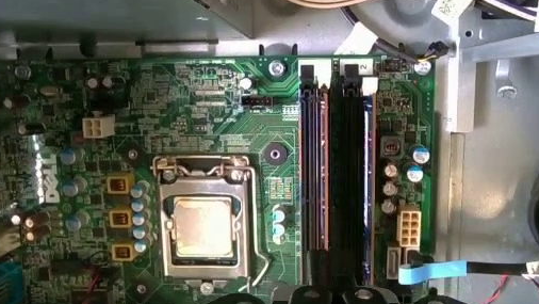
If someone blew on the green motherboard at pixel (109, 136) from the side facing away from the middle of the photo, which way would it drift in the image, left or right?
A. right
B. left
A. right
If this image were split down the middle into two tiles, which tile would lack the part of the green motherboard at pixel (109, 136), right or left?
A. left
B. right
B. right
